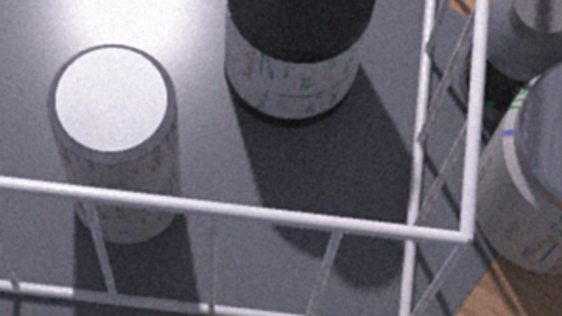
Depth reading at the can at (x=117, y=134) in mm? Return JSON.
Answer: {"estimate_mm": 568}
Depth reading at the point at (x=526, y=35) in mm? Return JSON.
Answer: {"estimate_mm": 638}
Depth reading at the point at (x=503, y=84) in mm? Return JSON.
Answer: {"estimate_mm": 677}
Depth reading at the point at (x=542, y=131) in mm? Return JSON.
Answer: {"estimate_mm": 609}
